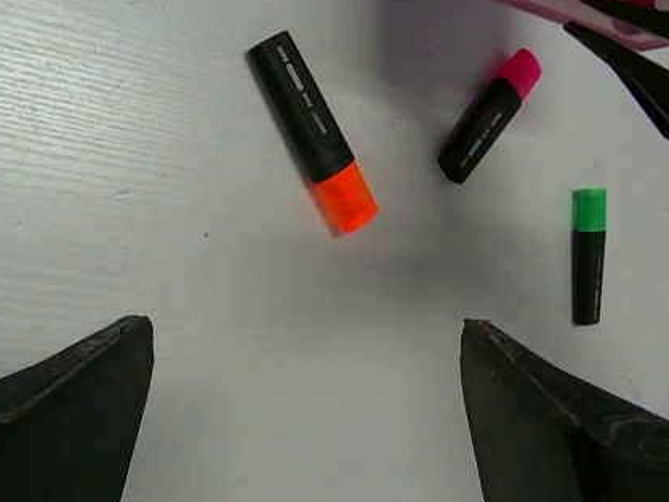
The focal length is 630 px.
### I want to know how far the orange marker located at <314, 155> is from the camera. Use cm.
31.8

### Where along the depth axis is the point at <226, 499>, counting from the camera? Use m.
0.308

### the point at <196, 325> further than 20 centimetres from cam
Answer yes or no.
yes

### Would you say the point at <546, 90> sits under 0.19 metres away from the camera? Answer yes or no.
no

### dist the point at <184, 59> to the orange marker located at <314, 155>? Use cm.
7.7

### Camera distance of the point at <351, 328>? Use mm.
353

